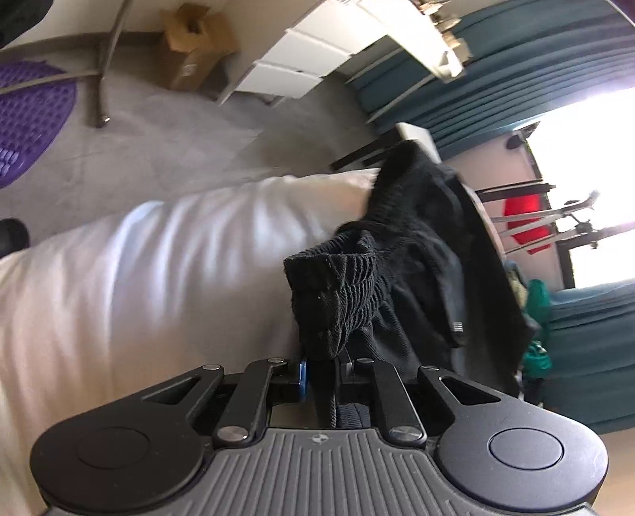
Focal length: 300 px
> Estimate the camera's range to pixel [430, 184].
36.0 centimeters
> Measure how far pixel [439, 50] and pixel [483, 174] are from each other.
90.0 centimeters
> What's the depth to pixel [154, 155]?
80.0 centimeters
